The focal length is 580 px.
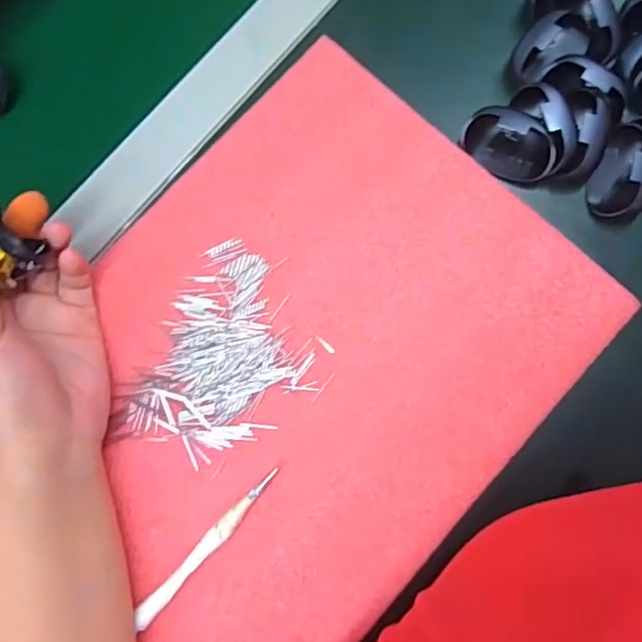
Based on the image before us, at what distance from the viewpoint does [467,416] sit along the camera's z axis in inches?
13.47

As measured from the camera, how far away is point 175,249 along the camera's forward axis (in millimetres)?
370

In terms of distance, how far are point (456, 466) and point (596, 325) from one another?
119 millimetres

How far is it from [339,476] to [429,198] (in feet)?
0.578

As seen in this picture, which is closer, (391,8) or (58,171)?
(391,8)

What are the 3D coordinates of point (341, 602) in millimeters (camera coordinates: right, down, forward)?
(13, 155, 340)

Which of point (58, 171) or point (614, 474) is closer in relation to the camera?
point (614, 474)

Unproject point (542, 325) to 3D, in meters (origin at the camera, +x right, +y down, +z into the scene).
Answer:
(0.133, 0.002, 0.342)

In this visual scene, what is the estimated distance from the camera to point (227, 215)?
1.210ft

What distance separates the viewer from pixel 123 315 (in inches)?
14.60

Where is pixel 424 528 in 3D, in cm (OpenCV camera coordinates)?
(5.9, 11.7, 33.9)

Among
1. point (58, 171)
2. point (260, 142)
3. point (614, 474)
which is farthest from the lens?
point (58, 171)

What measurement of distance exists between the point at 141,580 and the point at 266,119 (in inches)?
11.01

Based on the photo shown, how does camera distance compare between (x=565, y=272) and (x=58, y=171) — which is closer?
(x=565, y=272)

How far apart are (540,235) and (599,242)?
42 millimetres

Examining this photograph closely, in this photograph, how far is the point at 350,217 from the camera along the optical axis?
362 millimetres

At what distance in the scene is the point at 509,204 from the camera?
350mm

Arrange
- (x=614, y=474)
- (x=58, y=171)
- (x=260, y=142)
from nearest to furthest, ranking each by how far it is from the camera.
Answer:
1. (x=614, y=474)
2. (x=260, y=142)
3. (x=58, y=171)

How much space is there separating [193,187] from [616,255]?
27.1cm

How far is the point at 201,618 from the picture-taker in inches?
13.48

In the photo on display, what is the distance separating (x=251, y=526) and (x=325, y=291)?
5.48 inches

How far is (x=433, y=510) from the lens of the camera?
33.9 cm

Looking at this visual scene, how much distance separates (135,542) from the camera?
35.2 cm
